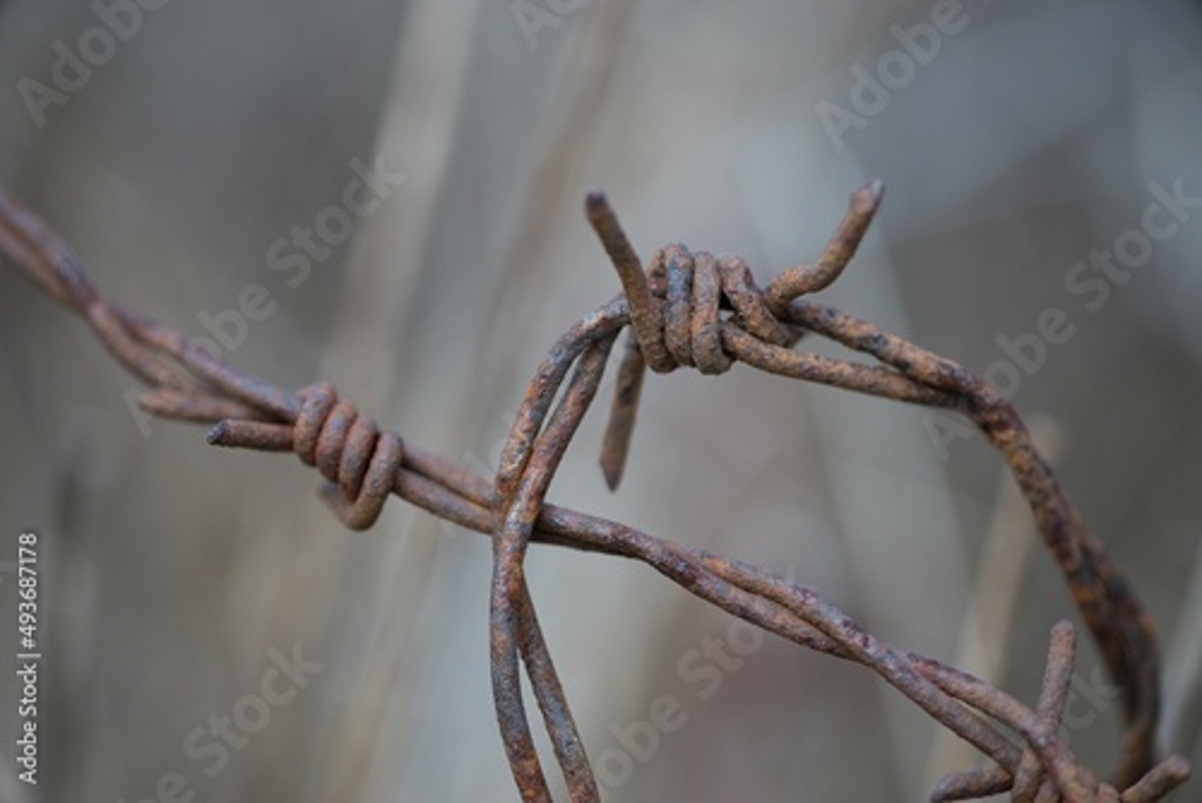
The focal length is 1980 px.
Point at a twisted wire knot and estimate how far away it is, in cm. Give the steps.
Location: (330, 450)
Endpoints: (219, 421), (395, 482)
Size in pixels = sqrt((395 - 219)^2 + (482 - 421)^2) = 186 px
Physical size ≈ 2.5 cm
Depth = focal length * physical size / size in pixels = 1980 * 2.5 / 186 = 26.6 cm
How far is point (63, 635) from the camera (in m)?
0.38
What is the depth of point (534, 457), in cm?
25.2
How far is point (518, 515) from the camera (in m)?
0.25
